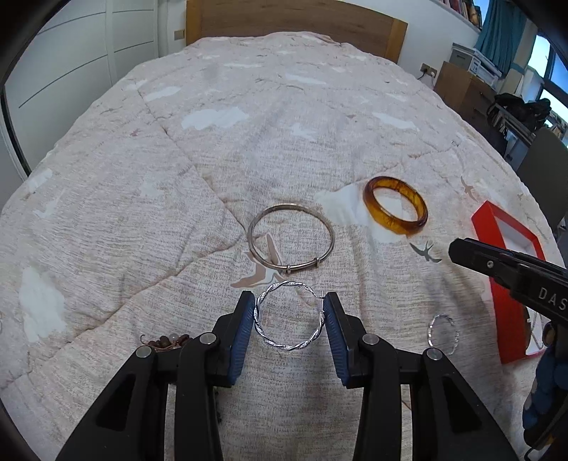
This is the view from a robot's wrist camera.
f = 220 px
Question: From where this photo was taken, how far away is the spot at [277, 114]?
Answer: 11.5 inches.

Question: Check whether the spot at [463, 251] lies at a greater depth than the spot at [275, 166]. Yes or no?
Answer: No.

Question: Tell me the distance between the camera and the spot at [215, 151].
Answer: 8.8 inches.

